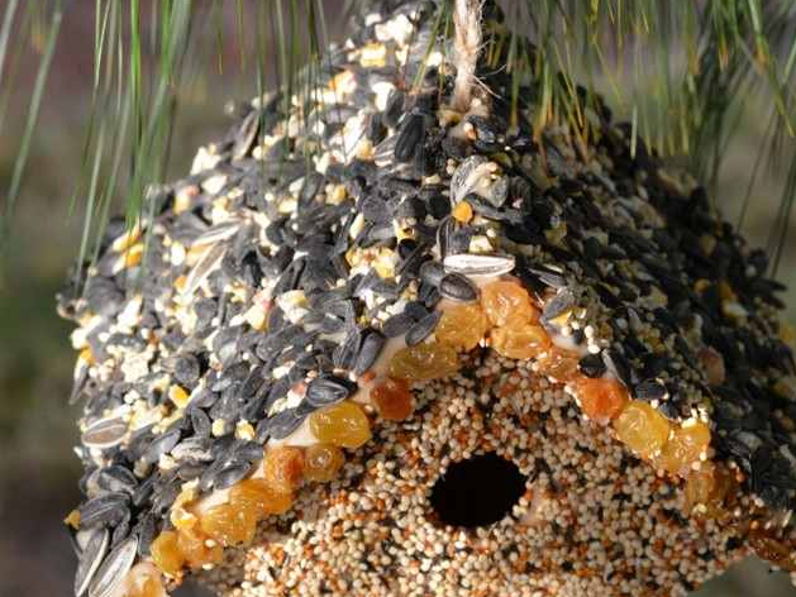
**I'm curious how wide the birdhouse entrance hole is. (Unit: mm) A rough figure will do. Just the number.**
19

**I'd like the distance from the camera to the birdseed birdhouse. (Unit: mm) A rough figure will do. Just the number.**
456

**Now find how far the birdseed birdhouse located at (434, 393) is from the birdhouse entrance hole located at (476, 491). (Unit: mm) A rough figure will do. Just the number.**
62

